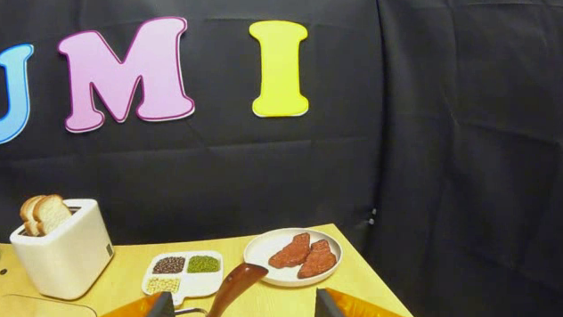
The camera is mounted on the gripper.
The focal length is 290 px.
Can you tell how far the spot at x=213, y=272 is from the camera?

The spot at x=213, y=272 sits about 0.494 meters away.

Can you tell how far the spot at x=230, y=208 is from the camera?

The spot at x=230, y=208 sits about 0.760 meters away.

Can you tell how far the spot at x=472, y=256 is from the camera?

The spot at x=472, y=256 sits about 0.612 meters away.

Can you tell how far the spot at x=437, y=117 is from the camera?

The spot at x=437, y=117 sits about 0.712 meters away.

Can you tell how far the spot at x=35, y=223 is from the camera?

The spot at x=35, y=223 sits about 0.355 meters away.

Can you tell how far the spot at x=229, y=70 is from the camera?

The spot at x=229, y=70 sits about 0.684 meters away.

